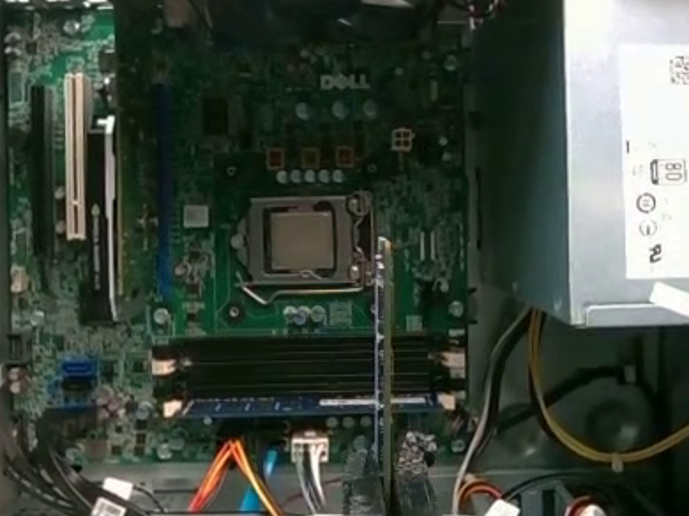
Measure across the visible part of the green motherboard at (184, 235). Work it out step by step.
Physical size ≈ 24.3 cm
Endpoints: (11, 237), (467, 232)
Size in the image = √((467 − 11)² + (237 − 232)²) = 456 px
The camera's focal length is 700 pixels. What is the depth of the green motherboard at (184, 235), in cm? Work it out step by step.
Depth = focal length × physical size / size in the image = 700 × 24.3 / 456 = 37.3 cm
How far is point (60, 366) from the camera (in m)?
0.366
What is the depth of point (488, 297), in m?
0.385
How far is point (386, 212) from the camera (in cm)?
37.5
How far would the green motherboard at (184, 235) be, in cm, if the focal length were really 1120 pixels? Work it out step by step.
Depth = focal length × physical size / size in the image = 1120 × 24.3 / 456 = 59.7 cm
